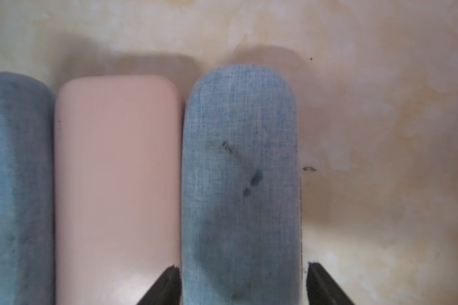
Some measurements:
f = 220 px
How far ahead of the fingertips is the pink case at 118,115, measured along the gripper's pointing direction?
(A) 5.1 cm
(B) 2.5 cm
(A) 5.1 cm
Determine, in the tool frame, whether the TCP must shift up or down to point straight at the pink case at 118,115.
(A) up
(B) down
(A) up
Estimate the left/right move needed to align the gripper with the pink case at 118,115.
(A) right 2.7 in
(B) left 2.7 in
(B) left 2.7 in
